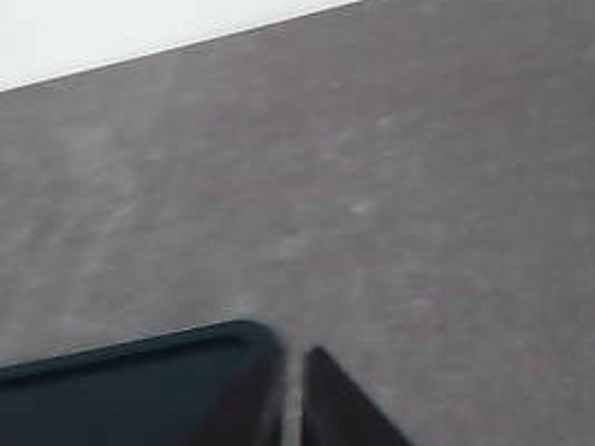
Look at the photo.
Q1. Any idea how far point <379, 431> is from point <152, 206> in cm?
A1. 50.7

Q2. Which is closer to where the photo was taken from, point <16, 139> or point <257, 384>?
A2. point <257, 384>

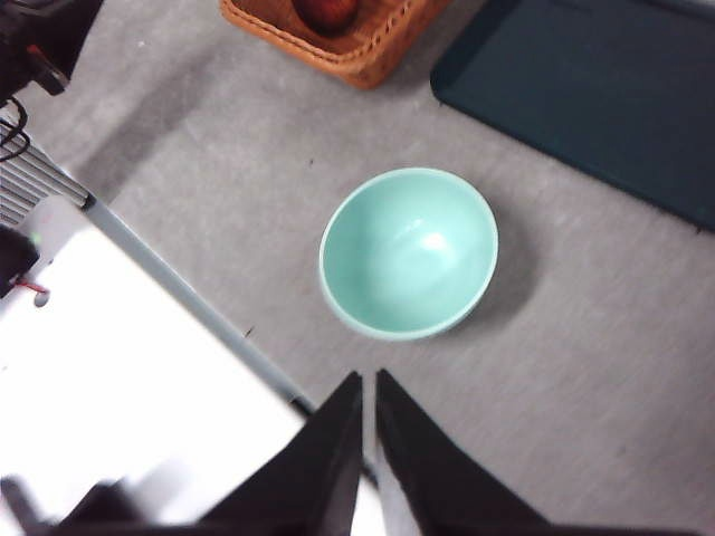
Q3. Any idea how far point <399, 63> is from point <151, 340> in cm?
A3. 32.8

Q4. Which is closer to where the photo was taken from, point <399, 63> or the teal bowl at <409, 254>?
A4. teal bowl at <409, 254>

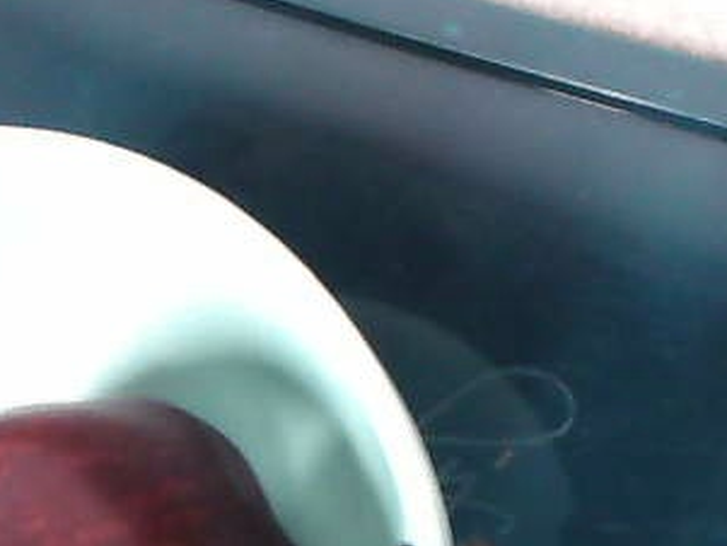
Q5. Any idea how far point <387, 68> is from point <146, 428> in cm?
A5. 8.2

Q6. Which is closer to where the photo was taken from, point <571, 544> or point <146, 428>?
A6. point <146, 428>

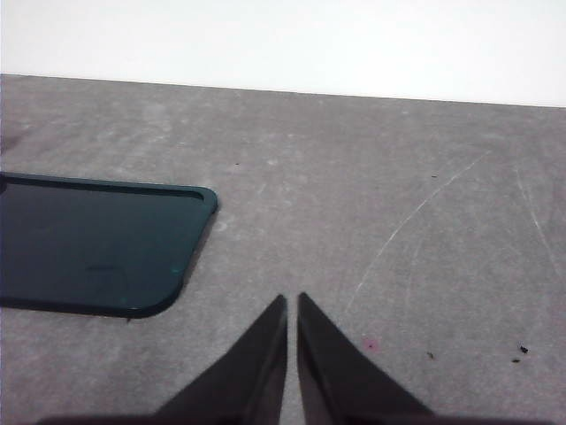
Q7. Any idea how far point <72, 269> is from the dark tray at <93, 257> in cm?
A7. 1.7

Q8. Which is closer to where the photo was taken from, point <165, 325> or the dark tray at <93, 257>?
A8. point <165, 325>

